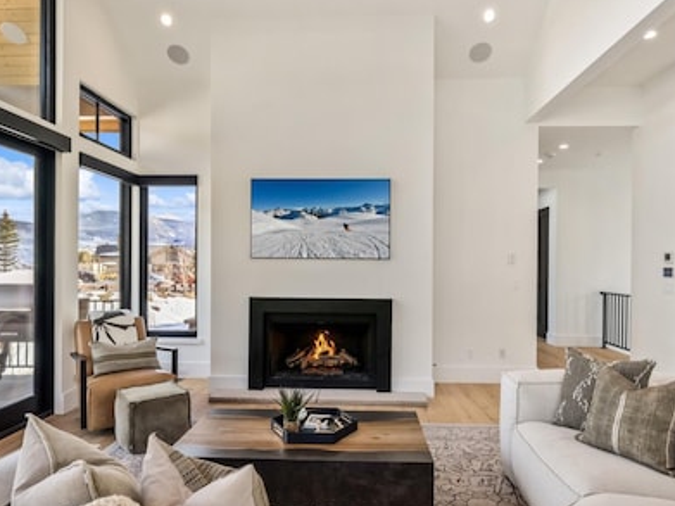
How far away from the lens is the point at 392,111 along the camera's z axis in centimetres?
471

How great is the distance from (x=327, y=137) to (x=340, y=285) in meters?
1.49

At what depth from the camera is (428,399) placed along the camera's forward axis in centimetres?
451

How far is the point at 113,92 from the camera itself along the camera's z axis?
16.7 feet

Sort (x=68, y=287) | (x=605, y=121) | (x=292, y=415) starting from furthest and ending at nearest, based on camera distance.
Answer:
(x=605, y=121) → (x=68, y=287) → (x=292, y=415)

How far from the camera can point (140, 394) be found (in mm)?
3313

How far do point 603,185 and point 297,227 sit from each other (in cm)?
530

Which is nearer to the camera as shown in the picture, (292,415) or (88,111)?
(292,415)

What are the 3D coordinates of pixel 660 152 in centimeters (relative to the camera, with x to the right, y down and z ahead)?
(322, -99, 463)

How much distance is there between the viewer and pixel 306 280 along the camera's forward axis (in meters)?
4.74

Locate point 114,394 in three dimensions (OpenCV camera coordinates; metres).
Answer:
(-1.72, 1.10, 3.62)

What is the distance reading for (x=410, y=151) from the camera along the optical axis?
4.69 m

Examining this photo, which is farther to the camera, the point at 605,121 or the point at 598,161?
the point at 598,161

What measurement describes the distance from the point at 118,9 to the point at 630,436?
5558 mm

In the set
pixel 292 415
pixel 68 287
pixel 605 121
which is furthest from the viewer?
pixel 605 121

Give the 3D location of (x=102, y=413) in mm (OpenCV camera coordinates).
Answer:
(-1798, 1239, 3586)

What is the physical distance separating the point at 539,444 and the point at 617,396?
1.44ft

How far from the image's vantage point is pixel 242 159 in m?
4.78

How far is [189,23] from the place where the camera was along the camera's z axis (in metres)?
4.90

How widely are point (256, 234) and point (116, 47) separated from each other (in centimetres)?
252

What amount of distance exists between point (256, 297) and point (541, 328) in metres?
5.48

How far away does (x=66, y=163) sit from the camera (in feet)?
14.1

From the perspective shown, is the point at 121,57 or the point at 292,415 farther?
the point at 121,57
